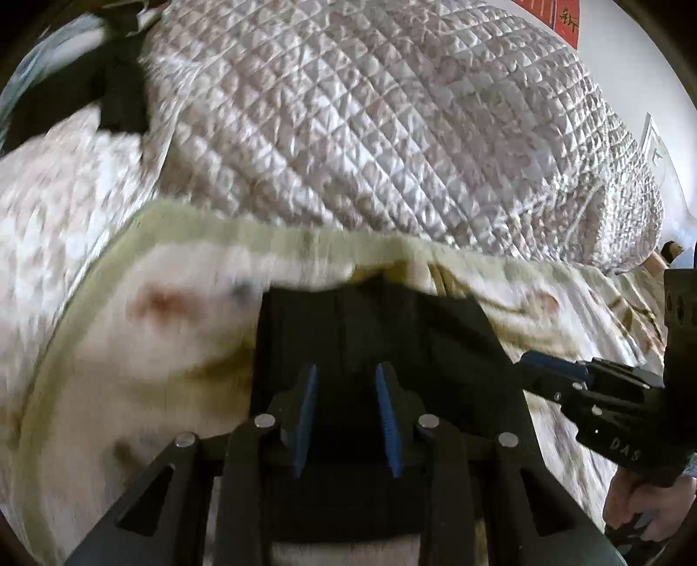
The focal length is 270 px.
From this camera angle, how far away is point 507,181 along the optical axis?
345mm

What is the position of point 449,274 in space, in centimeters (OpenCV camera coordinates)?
(13.3, -3.0, 31.8)

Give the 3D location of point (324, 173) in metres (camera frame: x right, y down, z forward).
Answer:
(-0.027, -0.168, 0.333)

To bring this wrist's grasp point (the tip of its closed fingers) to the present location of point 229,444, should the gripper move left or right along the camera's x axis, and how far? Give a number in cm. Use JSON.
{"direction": "left", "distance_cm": 3.2}

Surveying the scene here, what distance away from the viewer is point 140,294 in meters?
0.193

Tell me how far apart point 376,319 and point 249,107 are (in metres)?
0.311

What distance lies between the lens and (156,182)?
278 mm

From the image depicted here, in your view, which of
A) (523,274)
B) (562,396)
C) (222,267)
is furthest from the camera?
(523,274)

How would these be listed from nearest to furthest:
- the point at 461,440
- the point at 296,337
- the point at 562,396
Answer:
the point at 461,440
the point at 562,396
the point at 296,337

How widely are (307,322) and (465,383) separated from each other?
12.2 centimetres

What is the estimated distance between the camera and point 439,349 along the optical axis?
7.55 inches

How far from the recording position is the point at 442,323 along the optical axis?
0.210 meters

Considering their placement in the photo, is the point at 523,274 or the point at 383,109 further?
the point at 523,274

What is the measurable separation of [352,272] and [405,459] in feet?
0.806

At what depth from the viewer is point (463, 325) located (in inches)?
8.25

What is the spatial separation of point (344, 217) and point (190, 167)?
0.236 meters

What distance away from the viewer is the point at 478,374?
0.176 metres

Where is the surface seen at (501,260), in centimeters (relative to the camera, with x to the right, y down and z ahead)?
(26.8, -6.5, 39.7)

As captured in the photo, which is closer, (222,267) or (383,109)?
(222,267)

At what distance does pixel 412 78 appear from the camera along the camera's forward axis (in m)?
0.275

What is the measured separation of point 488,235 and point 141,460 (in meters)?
0.537

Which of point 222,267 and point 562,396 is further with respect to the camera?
point 222,267

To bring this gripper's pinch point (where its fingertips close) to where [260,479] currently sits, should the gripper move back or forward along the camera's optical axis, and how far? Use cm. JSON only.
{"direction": "back", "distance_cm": 7.8}

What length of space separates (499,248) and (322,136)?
0.363 meters

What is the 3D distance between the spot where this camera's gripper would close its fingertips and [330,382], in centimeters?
3.7

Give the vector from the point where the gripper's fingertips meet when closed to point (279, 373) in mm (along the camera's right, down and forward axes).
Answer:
(-41, 13, 32)

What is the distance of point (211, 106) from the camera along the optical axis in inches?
9.87
